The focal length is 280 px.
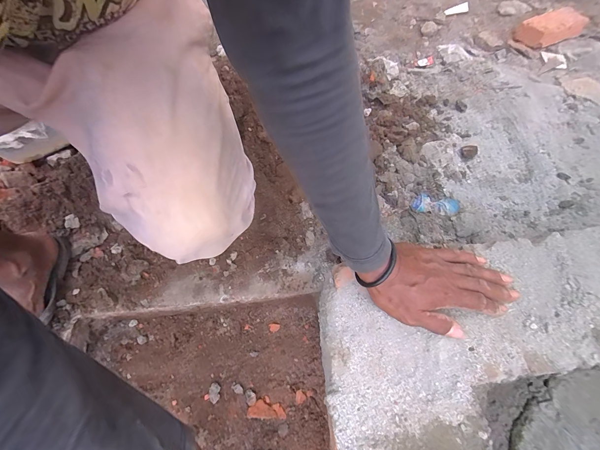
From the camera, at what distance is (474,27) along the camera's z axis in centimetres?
80.4

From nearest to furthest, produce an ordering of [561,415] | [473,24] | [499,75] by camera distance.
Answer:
[561,415] → [499,75] → [473,24]

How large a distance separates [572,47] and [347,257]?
2.991ft

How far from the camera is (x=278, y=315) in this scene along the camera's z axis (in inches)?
24.56

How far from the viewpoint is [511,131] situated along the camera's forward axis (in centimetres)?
60.5

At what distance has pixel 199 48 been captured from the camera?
0.338 meters

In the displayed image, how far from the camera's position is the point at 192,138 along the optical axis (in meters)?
0.298

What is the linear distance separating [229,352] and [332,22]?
0.600 meters

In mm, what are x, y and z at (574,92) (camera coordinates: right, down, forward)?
(613, -296, 627)

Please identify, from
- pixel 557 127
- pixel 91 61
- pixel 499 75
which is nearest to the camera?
pixel 91 61

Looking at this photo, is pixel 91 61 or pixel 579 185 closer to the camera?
pixel 91 61

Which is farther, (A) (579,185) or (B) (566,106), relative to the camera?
(B) (566,106)

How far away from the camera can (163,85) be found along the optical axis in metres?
0.296

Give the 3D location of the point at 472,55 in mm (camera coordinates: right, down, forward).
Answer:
(452, -444, 736)

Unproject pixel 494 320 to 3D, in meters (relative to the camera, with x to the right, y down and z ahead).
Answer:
(0.222, 0.109, 0.320)

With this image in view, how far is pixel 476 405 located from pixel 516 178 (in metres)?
0.462

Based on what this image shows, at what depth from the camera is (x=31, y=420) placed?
0.198 m

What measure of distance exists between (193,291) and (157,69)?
389 mm

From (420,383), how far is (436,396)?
0.018 meters

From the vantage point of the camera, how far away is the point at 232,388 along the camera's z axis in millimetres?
565

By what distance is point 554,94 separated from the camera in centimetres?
63.9

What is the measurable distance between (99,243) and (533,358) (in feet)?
2.352

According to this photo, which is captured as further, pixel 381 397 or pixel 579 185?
pixel 579 185
